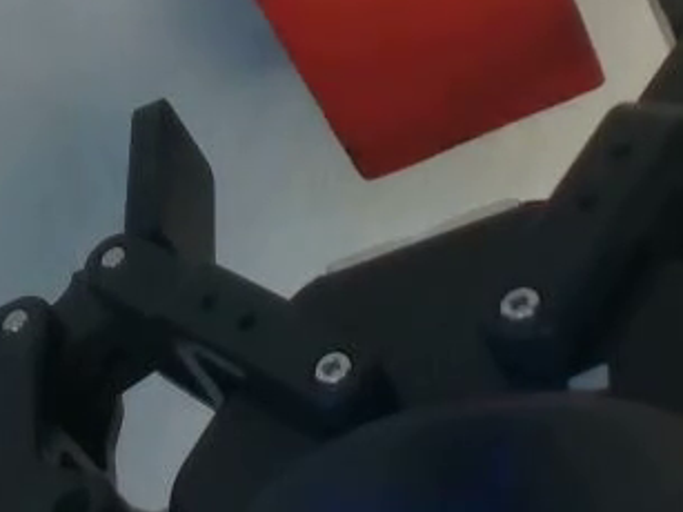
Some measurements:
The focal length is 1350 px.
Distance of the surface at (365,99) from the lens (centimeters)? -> roughly 24.2 centimeters
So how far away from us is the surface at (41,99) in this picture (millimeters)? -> roughly 296 millimeters
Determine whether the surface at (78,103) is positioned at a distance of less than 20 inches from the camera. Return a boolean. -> true
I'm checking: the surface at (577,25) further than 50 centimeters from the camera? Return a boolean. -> false
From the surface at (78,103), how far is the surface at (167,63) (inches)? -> roughly 0.9 inches
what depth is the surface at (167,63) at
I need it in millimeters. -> roughly 293 millimeters
